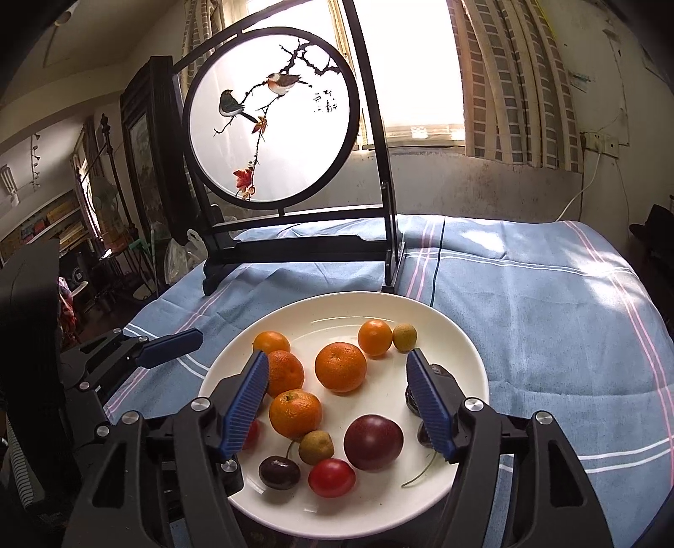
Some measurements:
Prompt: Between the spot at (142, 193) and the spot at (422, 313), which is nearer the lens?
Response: the spot at (422, 313)

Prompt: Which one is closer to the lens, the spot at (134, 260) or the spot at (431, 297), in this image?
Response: the spot at (431, 297)

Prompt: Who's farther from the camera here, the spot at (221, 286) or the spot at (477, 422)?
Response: the spot at (221, 286)

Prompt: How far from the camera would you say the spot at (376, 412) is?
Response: about 19.9 cm

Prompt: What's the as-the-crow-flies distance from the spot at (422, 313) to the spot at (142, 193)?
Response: about 190.6 cm

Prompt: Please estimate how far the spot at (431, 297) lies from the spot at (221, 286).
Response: about 37.5 cm

